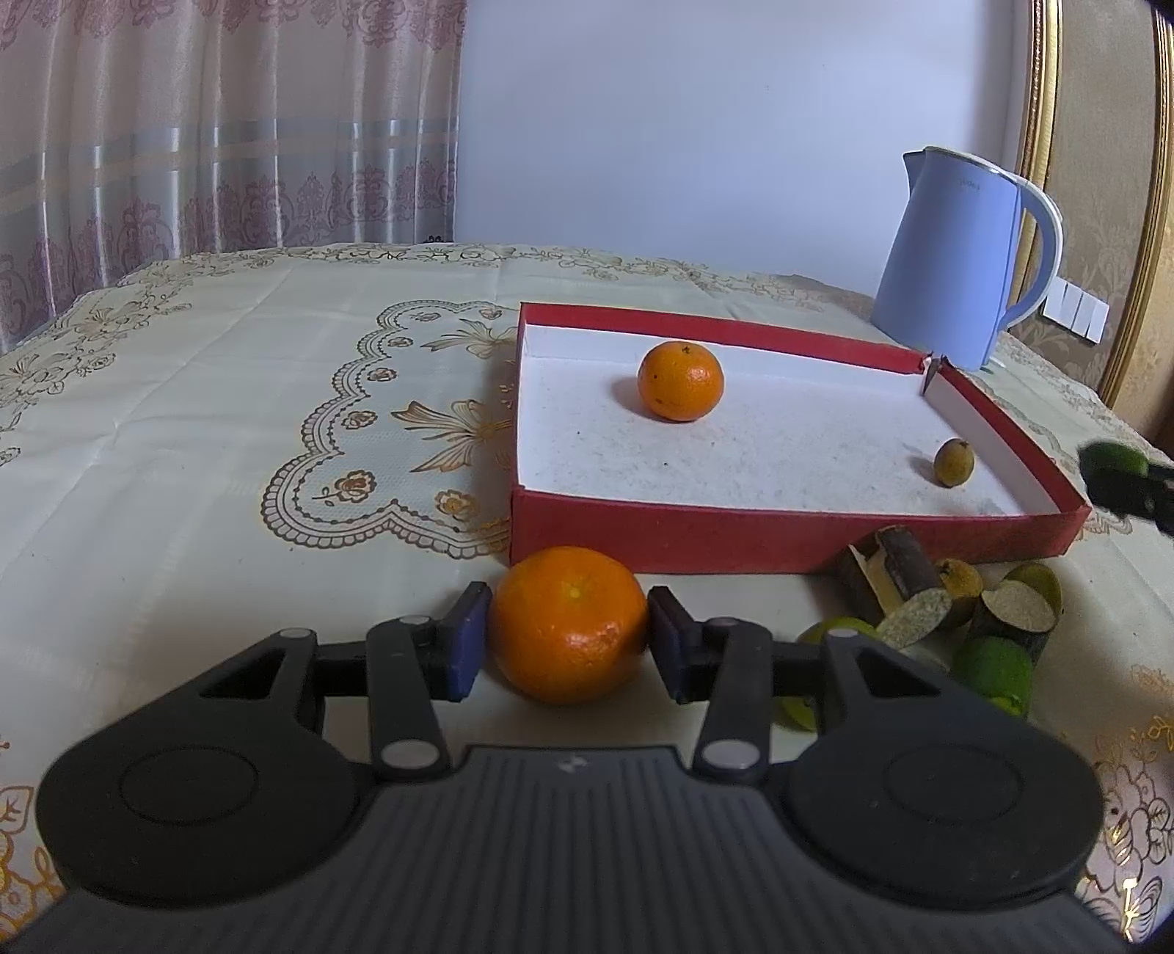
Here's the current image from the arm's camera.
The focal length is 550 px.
> Sweeping the gripper from the image's left edge toward its right edge, which object does it meet first, the large orange at (x=569, y=624) or the small brownish fruit at (x=954, y=461)?
the large orange
> Tallying items from right to left across the image, does the large orange at (x=569, y=624) get tallied before the small brownish fruit at (x=954, y=461)?
no
> Should the photographer's focus distance for the small brownish fruit at (x=954, y=461) be set nearer or farther compared with that for the small yellowish fruit at (x=958, y=579)?
farther
> Does dragging the small yellowish fruit at (x=958, y=579) rightward take it away from the middle of the image?
yes
